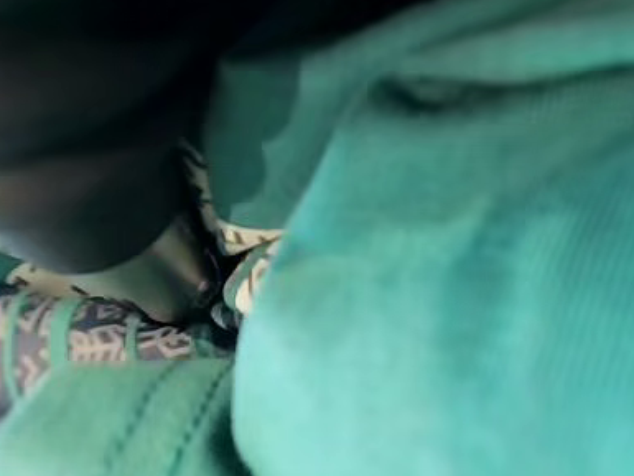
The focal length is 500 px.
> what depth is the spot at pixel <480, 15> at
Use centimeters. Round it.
7 cm
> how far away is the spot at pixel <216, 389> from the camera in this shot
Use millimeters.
63 mm
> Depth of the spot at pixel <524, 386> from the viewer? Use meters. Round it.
0.05 m
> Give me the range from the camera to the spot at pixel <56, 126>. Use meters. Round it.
0.07 m
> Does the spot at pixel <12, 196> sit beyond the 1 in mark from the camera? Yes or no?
Yes
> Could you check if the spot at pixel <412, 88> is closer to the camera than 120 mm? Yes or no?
Yes
